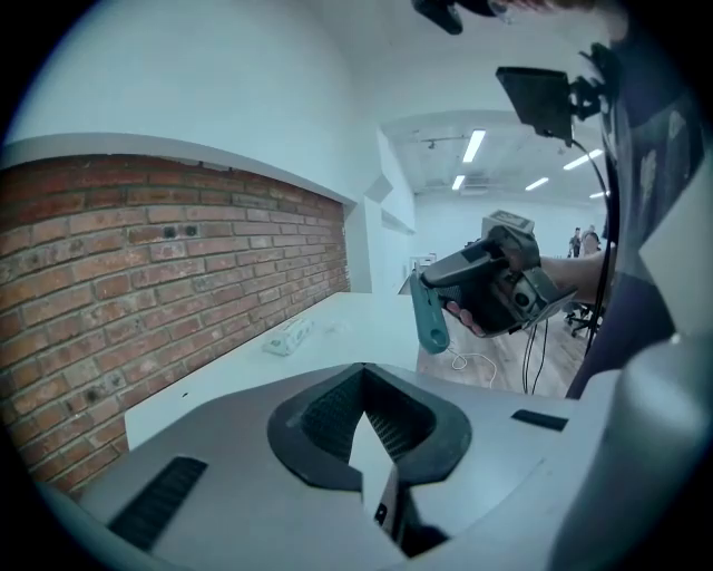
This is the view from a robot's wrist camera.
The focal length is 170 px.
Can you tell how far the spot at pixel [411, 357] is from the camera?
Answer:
around 437 mm
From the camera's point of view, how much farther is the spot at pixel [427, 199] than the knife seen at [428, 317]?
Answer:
around 4472 mm
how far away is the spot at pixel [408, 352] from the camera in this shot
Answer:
around 460 mm
